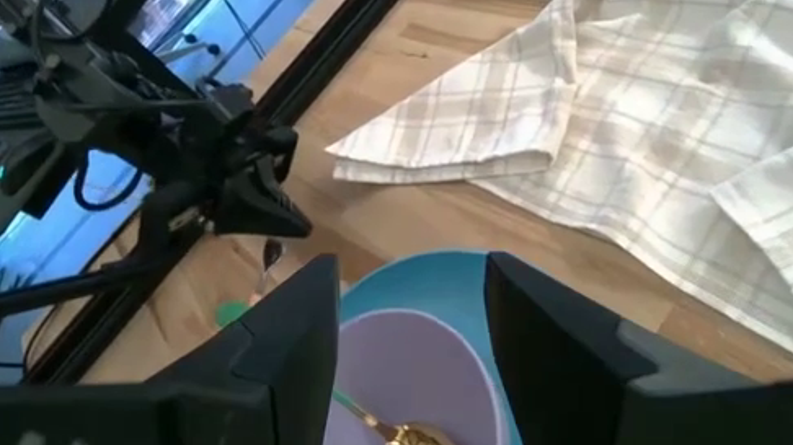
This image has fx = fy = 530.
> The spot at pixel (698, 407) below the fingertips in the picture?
yes
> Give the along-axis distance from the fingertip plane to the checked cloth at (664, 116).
29.5 centimetres
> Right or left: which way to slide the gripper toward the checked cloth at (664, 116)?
right
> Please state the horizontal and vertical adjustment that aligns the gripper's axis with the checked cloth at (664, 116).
right: 21.2 centimetres, down: 3.7 centimetres
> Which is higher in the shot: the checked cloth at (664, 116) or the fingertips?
the checked cloth at (664, 116)
